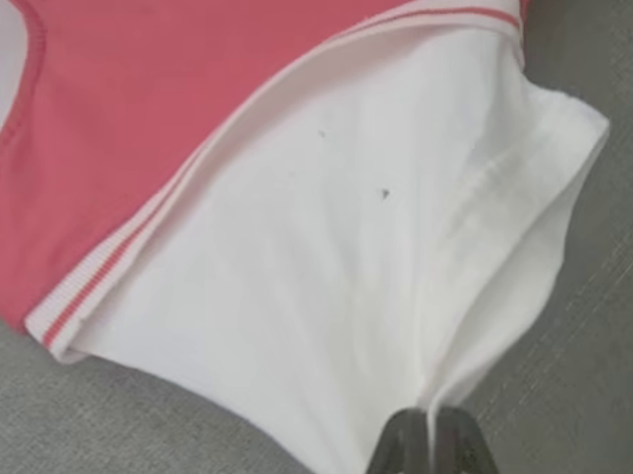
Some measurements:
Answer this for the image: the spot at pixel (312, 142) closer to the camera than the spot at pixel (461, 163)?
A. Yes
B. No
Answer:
B. No
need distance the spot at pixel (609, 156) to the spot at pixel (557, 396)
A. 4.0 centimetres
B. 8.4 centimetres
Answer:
B. 8.4 centimetres
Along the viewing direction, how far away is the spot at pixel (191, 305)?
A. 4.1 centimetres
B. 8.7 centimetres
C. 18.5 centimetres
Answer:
C. 18.5 centimetres
